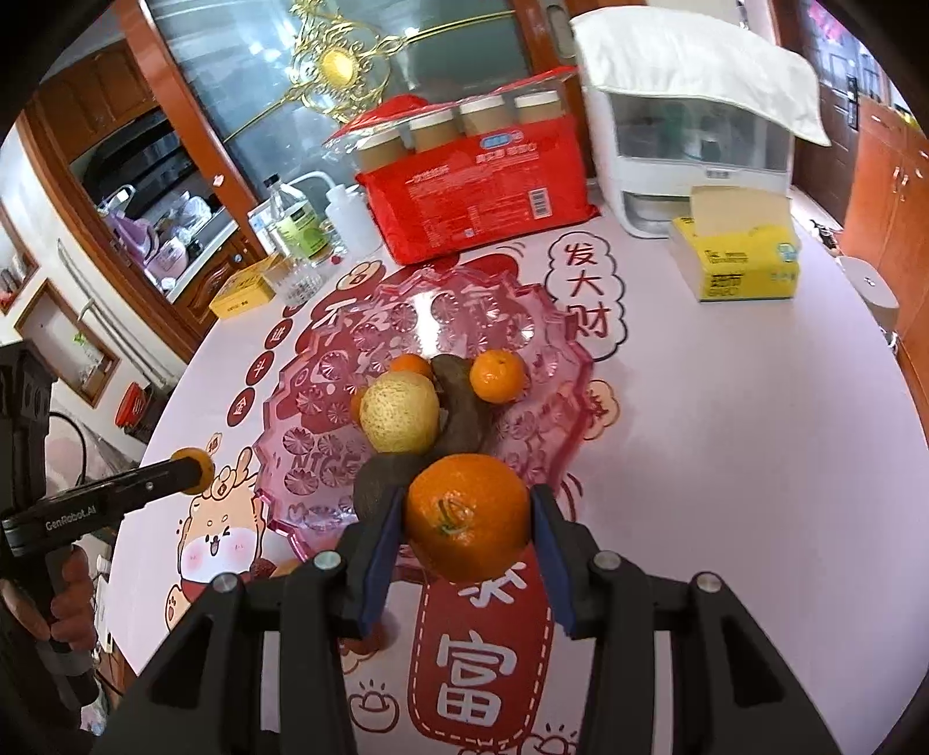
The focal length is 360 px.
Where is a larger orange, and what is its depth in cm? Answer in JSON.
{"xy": [465, 517], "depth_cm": 9.5}
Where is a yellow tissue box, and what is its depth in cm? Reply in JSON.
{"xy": [247, 289], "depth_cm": 56.1}
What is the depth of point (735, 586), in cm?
16.4
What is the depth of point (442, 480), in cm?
10.4
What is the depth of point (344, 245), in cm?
57.2
